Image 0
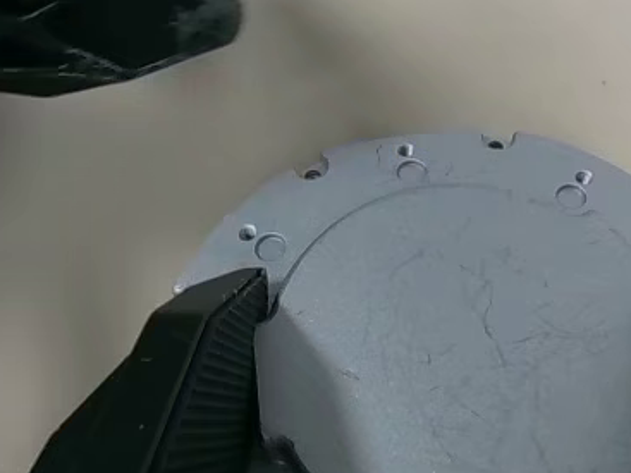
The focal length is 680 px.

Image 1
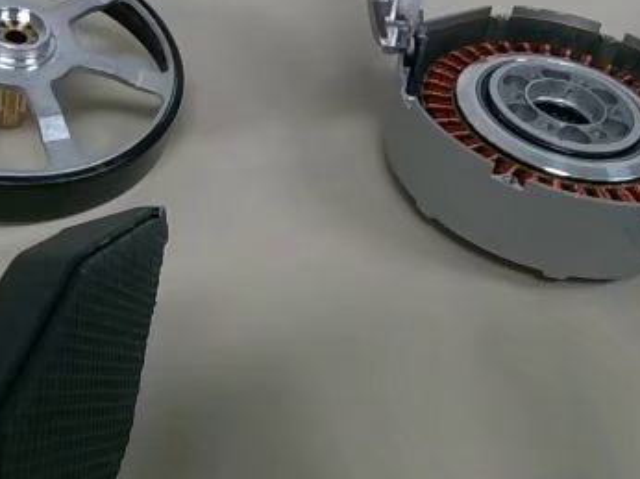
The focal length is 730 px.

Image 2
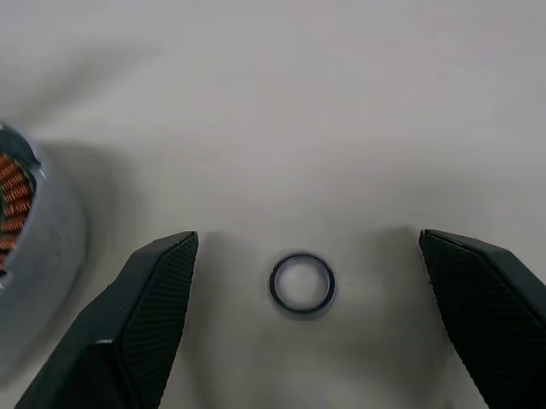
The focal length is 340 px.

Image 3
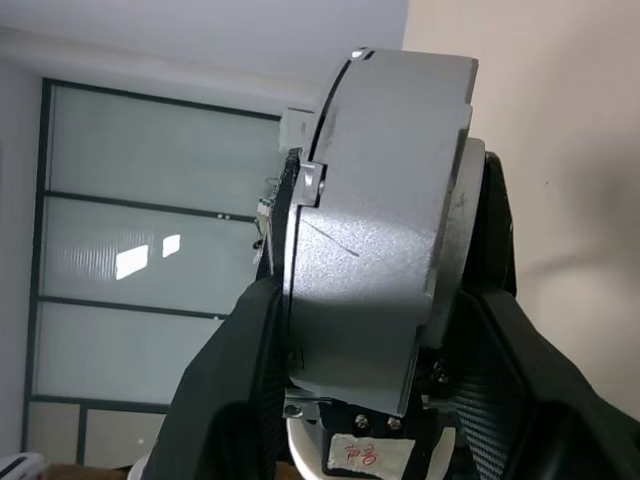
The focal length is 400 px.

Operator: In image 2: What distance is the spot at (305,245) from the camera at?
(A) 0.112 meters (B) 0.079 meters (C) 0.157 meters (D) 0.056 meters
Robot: (A)
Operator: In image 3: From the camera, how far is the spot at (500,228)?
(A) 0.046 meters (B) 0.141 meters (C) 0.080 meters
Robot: (C)
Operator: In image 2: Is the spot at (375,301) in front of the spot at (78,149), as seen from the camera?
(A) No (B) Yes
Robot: (B)
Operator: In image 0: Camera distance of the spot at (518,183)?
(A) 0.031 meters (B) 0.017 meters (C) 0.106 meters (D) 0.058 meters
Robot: (C)
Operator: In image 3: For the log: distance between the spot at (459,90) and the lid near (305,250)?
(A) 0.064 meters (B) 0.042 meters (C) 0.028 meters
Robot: (B)
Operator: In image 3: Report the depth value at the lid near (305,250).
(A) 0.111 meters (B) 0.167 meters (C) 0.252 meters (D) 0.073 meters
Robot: (D)
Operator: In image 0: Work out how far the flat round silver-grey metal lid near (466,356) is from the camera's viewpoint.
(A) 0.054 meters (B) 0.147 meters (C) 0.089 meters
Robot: (C)
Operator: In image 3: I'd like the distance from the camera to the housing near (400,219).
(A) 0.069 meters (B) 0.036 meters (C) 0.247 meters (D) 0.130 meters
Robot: (A)
